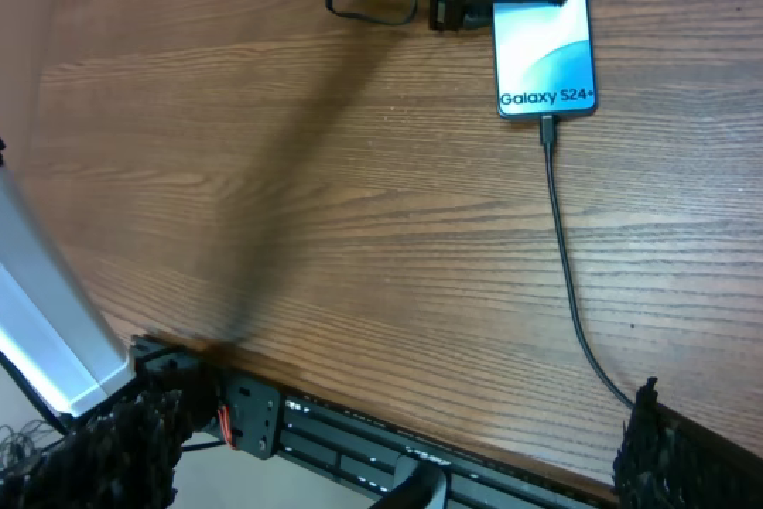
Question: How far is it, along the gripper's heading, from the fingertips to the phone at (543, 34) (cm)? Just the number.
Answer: 32.9

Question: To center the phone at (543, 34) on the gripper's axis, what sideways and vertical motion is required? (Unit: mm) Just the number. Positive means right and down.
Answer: +107, -78

